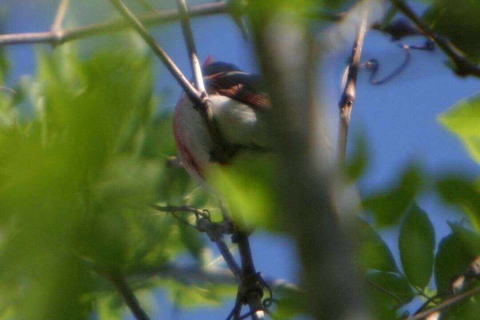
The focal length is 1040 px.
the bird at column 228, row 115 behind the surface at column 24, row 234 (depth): 32.4 centimetres
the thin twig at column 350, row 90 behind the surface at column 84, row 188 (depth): 18.3 centimetres
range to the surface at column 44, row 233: 37.1 centimetres
